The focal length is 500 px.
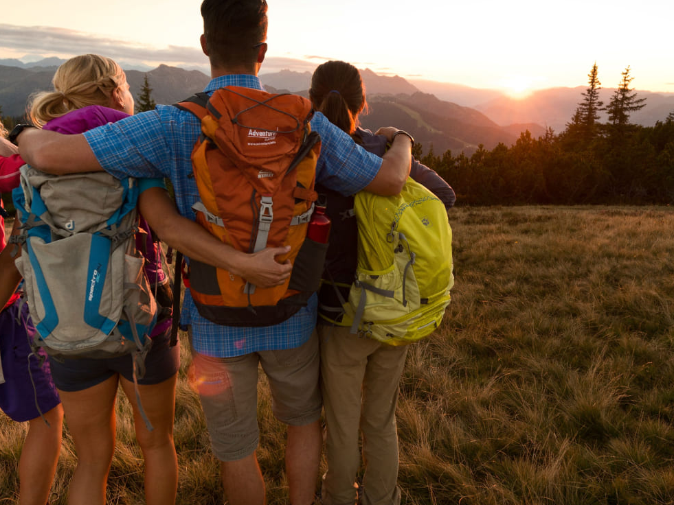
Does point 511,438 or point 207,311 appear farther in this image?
point 511,438

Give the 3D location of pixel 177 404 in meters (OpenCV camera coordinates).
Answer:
(-1.55, 1.46, 4.95)

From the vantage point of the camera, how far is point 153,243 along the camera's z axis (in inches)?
107

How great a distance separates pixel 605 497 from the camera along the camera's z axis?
360 cm

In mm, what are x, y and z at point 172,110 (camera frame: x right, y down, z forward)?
(-743, -648, 2233)

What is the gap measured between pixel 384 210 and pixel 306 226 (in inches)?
22.5

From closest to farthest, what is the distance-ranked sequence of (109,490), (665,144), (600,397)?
(109,490)
(600,397)
(665,144)

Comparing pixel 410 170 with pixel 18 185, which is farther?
pixel 410 170

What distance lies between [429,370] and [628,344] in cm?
237

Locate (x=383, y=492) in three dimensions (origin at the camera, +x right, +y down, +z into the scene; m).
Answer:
(0.30, 1.55, 3.36)

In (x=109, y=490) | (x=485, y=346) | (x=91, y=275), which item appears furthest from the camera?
(x=485, y=346)

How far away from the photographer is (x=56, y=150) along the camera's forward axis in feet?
6.80

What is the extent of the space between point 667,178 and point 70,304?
136ft

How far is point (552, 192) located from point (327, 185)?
1499 inches

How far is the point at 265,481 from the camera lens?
3.93 meters

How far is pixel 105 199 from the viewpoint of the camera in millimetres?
2193

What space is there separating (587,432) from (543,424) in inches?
15.2

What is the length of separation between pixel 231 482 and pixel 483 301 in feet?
18.6

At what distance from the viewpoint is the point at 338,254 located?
9.39 feet

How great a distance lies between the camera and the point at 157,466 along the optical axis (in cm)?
291

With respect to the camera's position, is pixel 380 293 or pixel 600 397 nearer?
pixel 380 293

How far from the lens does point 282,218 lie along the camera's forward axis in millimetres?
2198

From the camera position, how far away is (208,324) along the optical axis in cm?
260
